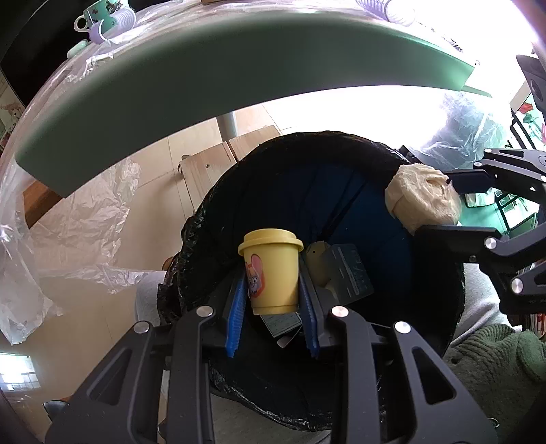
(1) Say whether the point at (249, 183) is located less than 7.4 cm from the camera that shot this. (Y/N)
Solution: N
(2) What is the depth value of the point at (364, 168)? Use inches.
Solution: 7.1 in
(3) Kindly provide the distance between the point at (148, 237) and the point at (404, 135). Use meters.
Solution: 1.413 m
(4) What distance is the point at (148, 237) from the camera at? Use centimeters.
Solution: 73.2 cm
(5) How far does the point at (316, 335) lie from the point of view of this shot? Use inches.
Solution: 2.7 in
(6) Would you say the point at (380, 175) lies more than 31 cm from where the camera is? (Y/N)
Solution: N
